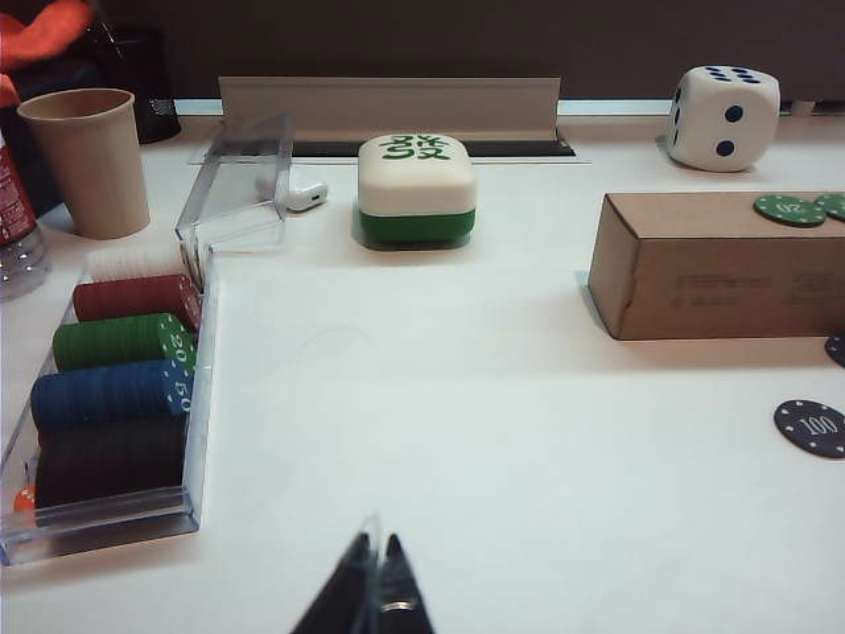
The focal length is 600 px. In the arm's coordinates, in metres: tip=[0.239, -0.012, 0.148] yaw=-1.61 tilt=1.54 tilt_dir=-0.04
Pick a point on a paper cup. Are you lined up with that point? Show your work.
Paper cup: at (83, 128)
Spot straight below the gripper: below the picture
Error right in the picture ≈ -0.229 m
Error up in the picture ≈ 0.348 m
Picture right, in the arm's axes = (cos(yaw), sin(yaw)) = (cos(-1.61), sin(-1.61)) = (-0.039, -0.999)
Picture up, in the arm's axes = (-sin(yaw), cos(yaw)) = (0.999, -0.039)
Move = error right * picture right + error up * picture up = -0.229 * (-0.039, -0.999) + 0.348 * (0.999, -0.039) = (0.357, 0.215) m
Target = tip + move = (0.239, -0.012) + (0.357, 0.215) = (0.596, 0.203) m
Length of the move = sqrt(0.357^2 + 0.215^2) = 0.417 m
Lined up (within 0.02 m)? 0.417 >= 0.02, so no
